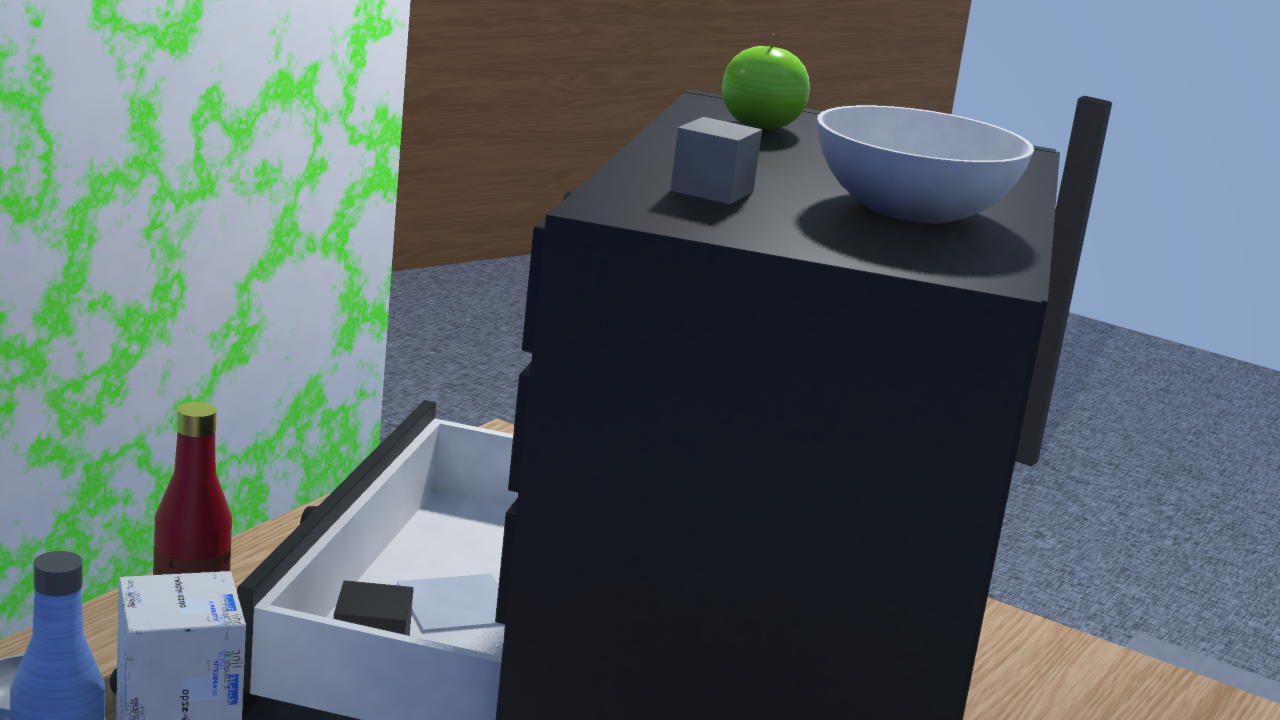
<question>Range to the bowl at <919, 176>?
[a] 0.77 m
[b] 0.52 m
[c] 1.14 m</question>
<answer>c</answer>
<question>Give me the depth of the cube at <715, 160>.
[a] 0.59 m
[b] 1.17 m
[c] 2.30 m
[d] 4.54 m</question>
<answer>b</answer>
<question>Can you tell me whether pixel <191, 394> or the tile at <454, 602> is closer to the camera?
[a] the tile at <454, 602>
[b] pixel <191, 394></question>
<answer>a</answer>
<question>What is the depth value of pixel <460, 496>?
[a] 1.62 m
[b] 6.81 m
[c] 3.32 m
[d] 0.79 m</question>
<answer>a</answer>
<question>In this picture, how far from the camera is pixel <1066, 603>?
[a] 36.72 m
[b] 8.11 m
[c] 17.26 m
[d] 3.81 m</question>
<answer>d</answer>
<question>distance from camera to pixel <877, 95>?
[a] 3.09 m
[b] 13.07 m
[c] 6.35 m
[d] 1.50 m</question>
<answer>c</answer>
